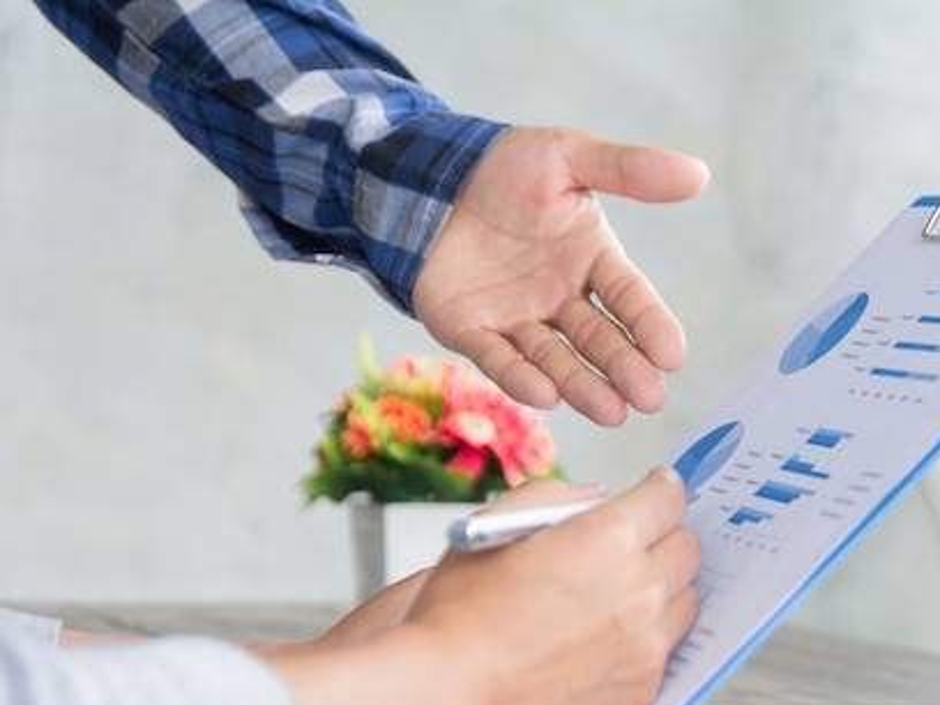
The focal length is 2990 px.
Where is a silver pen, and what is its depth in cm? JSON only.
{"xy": [510, 524], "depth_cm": 96.4}
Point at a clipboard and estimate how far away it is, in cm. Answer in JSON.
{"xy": [837, 443], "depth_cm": 102.0}
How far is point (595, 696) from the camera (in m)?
0.961
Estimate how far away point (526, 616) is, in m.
0.945
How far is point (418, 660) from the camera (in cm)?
92.1
